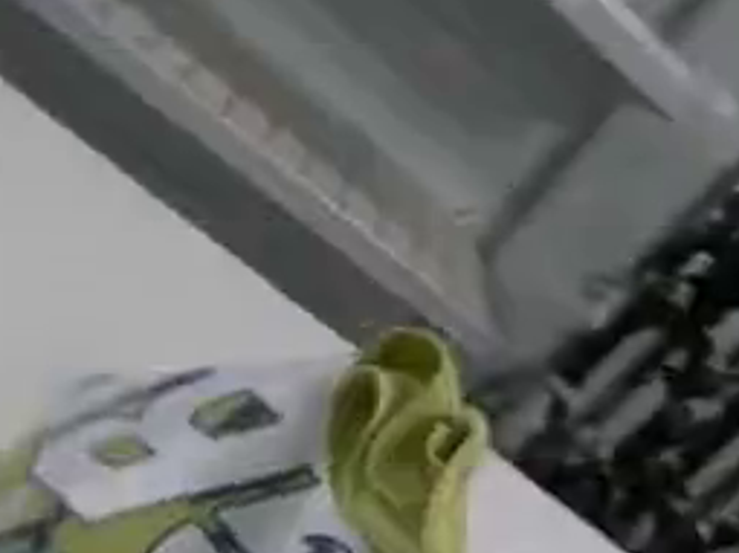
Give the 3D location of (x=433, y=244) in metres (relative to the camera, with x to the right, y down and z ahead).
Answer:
(0.086, -0.040, 1.300)

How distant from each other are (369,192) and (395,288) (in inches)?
7.55

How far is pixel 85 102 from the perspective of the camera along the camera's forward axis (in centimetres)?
139.4

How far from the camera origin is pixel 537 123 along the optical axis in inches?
57.09

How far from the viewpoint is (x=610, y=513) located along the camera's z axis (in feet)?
4.610

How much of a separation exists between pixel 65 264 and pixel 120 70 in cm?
60.6

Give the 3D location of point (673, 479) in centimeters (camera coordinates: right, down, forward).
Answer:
(45.0, 30.1, 138.9)

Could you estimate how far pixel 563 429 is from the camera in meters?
1.329

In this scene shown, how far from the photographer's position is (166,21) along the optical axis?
122.5 cm

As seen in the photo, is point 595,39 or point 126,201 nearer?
point 126,201

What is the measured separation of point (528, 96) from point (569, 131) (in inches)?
3.12

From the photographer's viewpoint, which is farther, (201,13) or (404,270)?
(201,13)

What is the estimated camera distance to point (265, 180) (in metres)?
1.092

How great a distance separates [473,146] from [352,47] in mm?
231

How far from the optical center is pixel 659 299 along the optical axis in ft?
4.521

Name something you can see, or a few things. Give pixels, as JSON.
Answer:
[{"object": "T-shirt", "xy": [404, 458]}]

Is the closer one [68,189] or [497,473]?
[68,189]

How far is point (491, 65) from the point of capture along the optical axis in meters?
1.429
